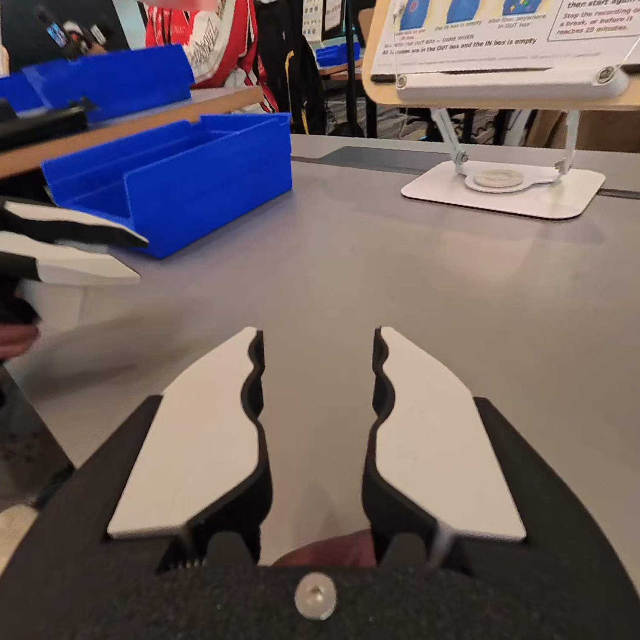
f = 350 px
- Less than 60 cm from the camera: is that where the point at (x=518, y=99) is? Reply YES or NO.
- YES
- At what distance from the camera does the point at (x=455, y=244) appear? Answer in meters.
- That's 0.390 m.
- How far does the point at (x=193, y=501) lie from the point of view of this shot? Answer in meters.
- Its depth is about 0.062 m.
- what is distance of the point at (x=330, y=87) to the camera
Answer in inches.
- Somewhere near 171.3 in.
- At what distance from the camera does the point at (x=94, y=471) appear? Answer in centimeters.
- Looks like 6.8 cm.
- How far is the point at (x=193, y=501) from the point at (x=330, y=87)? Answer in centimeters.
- Close to 506.3 cm.
